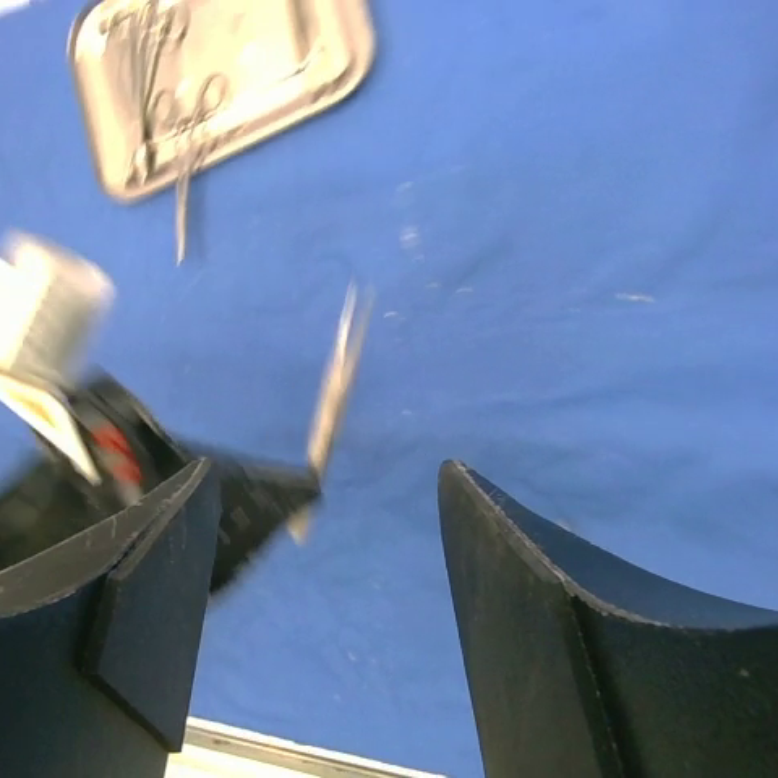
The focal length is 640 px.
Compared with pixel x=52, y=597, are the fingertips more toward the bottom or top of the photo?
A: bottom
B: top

B

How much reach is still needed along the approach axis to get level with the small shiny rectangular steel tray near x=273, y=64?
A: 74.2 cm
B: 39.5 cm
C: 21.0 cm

B

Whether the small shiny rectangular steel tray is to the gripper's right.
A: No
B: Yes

A

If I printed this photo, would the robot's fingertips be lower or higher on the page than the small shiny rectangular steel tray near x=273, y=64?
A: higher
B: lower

B

